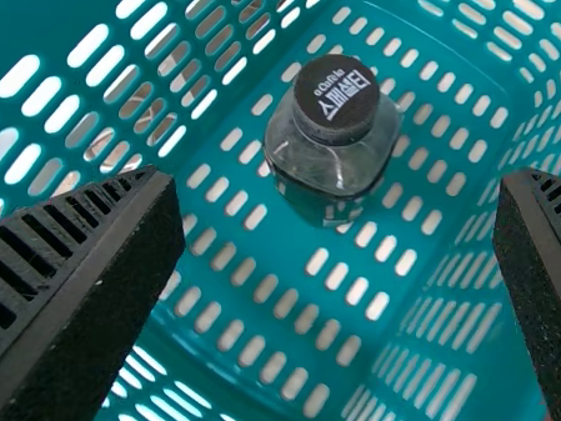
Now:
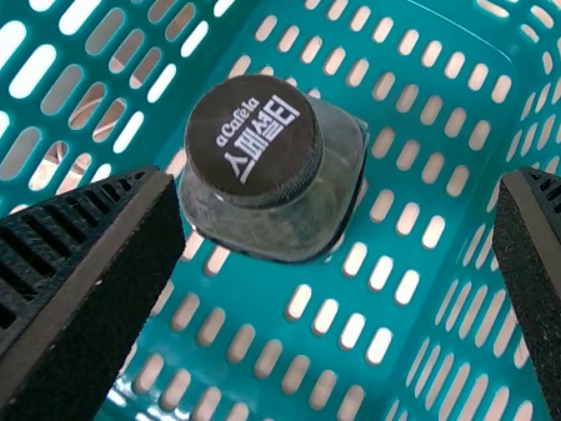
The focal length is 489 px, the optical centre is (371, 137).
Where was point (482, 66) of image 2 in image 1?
[486, 97]
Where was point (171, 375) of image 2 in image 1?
[205, 305]
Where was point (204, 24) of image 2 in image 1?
[272, 31]
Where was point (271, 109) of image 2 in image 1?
[352, 77]
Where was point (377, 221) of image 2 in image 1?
[388, 207]
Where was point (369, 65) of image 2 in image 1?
[395, 84]
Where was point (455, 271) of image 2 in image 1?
[446, 253]
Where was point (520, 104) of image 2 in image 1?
[513, 130]
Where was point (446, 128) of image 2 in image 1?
[451, 141]
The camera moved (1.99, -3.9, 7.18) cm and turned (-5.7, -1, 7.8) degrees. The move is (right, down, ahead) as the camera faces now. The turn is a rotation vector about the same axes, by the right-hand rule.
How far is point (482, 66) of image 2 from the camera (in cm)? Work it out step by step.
Match in image 1: (486, 97)
Lens distortion: small
Without the rotation = (486, 97) rotated by (5.7, 1, -7.8) degrees = (487, 31)
Disparity in y = 31 - 66 = -35 px
Pixels from centre = 31 - 137 = -106 px
Depth = (focal length · move down - pixels from centre · move ahead) / disparity = (489 · (-3.9) - (-106) · 7.18) / (-35) = (-1907.1 - (-761.08)) / (-35) = -1146.02 / (-35) = 32.7 cm
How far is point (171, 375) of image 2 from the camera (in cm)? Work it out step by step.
Match in image 1: (205, 305)
Lens distortion: small
Without the rotation = (205, 305) rotated by (5.7, 1, -7.8) degrees = (239, 271)
Disparity in y = 271 - 375 = -104 px
Pixels from centre = 271 - 137 = 134 px
Depth = (focal length · move down - pixels from centre · move ahead) / disparity = (489 · (-3.9) - 134 · 7.18) / (-104) = (-1907.1 - 962.12) / (-104) = -2869.22 / (-104) = 27.6 cm
